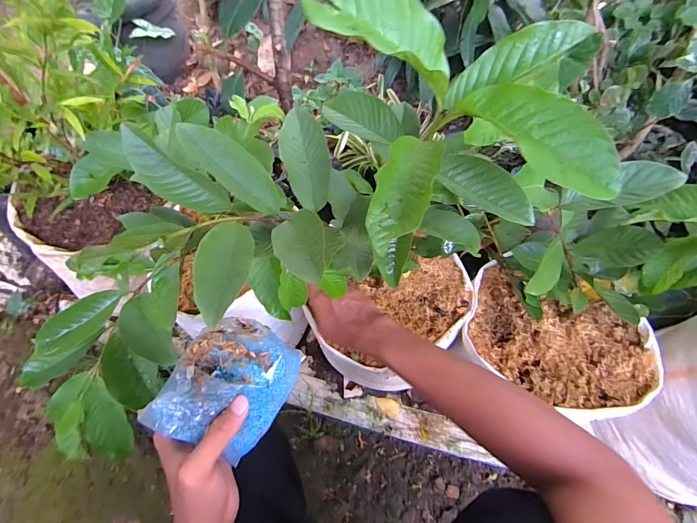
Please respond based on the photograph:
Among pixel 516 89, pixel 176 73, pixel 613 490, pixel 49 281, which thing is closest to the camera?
pixel 516 89

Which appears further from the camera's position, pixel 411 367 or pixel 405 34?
pixel 411 367

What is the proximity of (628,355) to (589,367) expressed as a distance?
58mm

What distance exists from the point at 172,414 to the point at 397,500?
542 mm

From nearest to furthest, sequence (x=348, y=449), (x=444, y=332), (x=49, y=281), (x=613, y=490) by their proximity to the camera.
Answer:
(x=613, y=490) < (x=444, y=332) < (x=348, y=449) < (x=49, y=281)

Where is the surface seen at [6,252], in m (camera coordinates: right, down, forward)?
(-0.889, -0.023, 0.918)

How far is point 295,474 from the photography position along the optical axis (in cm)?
40.6

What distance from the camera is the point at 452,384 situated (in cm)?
37.2

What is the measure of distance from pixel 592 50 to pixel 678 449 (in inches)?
26.36

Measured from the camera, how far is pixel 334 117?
0.341 metres

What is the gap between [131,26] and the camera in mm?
978

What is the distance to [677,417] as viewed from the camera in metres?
0.531

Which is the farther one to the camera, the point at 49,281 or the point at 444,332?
the point at 49,281

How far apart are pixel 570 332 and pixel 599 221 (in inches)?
7.61

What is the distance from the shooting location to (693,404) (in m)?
0.509

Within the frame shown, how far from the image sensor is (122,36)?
94.9cm

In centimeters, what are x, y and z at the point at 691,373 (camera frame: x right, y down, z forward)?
(50.4, 16.5, 51.9)

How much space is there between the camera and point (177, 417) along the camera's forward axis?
284mm

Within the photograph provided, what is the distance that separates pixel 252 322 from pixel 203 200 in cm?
12.1

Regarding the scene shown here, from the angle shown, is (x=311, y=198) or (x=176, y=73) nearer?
(x=311, y=198)

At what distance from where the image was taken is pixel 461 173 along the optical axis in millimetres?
311

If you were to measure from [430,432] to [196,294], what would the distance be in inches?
24.67

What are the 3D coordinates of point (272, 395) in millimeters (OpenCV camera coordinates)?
(-71, 125, 330)
